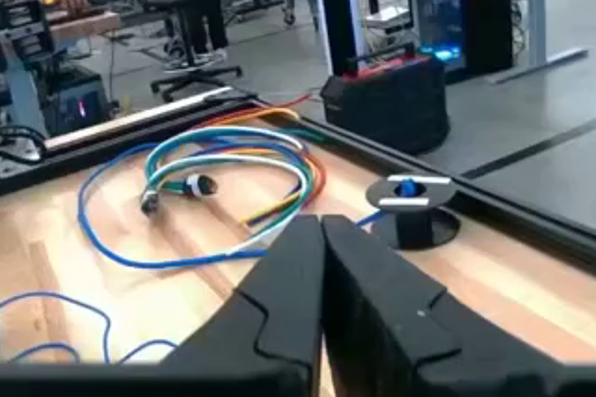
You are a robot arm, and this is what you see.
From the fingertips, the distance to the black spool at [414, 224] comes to 35.4 centimeters.
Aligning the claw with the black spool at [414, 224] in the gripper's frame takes 9.9 centimeters right and 15.9 centimeters down.
